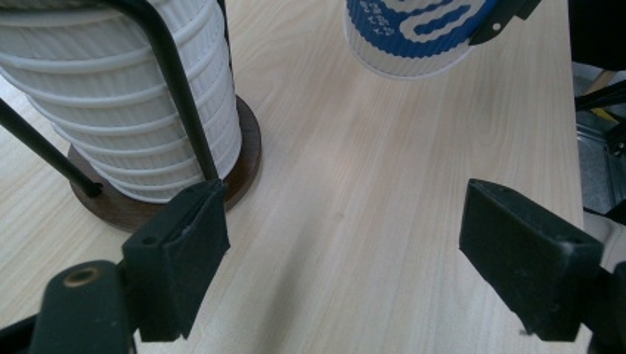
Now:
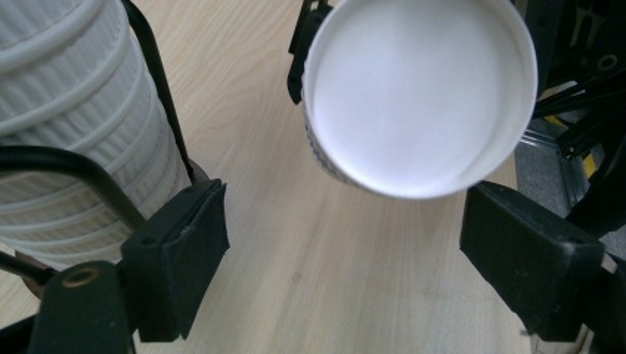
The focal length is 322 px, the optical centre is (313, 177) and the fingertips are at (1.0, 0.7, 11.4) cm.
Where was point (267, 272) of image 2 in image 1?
[308, 209]
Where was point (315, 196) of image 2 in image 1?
[361, 137]
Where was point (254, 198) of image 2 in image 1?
[297, 137]
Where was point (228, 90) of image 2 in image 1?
[272, 35]
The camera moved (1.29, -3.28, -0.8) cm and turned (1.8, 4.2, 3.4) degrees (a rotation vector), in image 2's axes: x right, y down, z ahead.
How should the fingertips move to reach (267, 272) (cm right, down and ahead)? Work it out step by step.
In image 1: (308, 209)
Lens distortion: small
Without the rotation = (308, 209) rotated by (-1.8, -4.2, -3.4) degrees = (286, 220)
Shift in y = 220 - 272 = -52 px
Pixels from centre = 220 - 177 = 43 px
Depth = (focal length * move down - pixels from centre * move ahead) / shift = (322 * (-3.28) - 43 * (-0.8)) / (-52) = (-1056.16 - (-34.4)) / (-52) = -1021.76 / (-52) = 19.6 cm
Right of the camera = (x - centre x) * depth / focal length = (267 - 313) * 19.6 / 322 = -2.8 cm
Down from the camera = (y - centre y) * depth / focal length = (272 - 177) * 19.6 / 322 = 5.8 cm
From the fingertips = (right, down, depth) - fingertips = (-2.8, 5.8, 19.6) - (1.0, 0.7, 11.4) = (-3.8, 5.1, 8.2) cm
If I closed now, would that point be between the fingertips? no
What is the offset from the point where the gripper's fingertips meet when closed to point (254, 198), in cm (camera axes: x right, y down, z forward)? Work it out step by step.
In image 1: (297, 137)
Lens distortion: small
Without the rotation = (297, 137) rotated by (-1.8, -4.2, -3.4) degrees = (271, 149)
Shift in y = 149 - 198 = -49 px
Pixels from centre = 149 - 177 = -28 px
Depth = (focal length * move down - pixels from centre * move ahead) / shift = (322 * (-3.28) - (-28) * (-0.8)) / (-49) = (-1056.16 - 22.4) / (-49) = -1078.56 / (-49) = 22.0 cm
Right of the camera = (x - centre x) * depth / focal length = (254 - 313) * 22.0 / 322 = -4.0 cm
Down from the camera = (y - centre y) * depth / focal length = (198 - 177) * 22.0 / 322 = 1.4 cm
From the fingertips = (right, down, depth) - fingertips = (-4.0, 1.4, 22.0) - (1.0, 0.7, 11.4) = (-5.0, 0.7, 10.6) cm
If I closed now, would that point be between the fingertips? no
